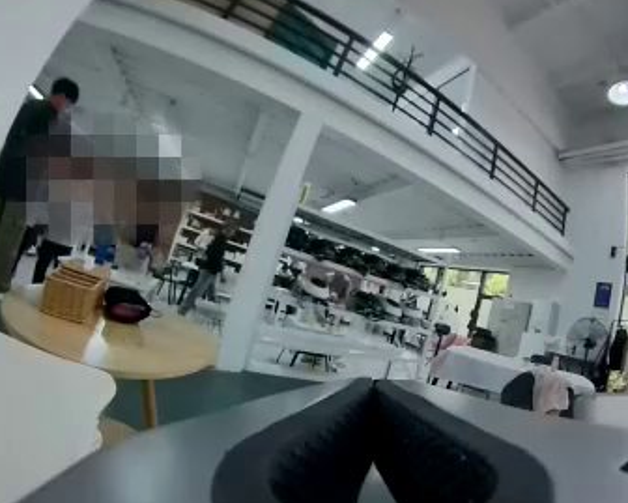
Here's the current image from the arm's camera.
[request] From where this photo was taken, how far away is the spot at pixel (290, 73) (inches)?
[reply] 92.0 inches
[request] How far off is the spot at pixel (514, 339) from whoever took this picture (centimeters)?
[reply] 441.6 centimeters
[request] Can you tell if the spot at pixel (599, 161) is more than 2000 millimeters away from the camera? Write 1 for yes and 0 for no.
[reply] 1
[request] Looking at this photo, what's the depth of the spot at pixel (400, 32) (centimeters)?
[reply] 337.3 centimeters
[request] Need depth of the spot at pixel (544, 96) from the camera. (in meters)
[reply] 3.749 meters
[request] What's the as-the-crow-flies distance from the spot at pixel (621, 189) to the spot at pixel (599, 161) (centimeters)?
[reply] 74.8 centimeters
